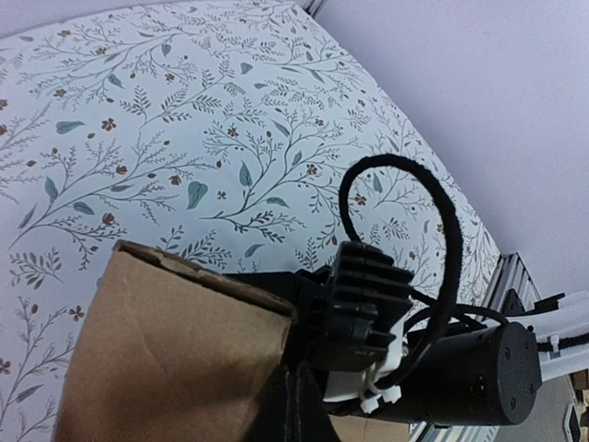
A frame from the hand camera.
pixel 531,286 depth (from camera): 54.7cm
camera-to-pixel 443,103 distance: 55.6cm
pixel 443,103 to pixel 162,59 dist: 51.8cm
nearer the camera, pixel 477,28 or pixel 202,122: Pixel 202,122
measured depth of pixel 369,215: 39.5cm
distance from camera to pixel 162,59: 35.6cm
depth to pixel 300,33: 53.5cm
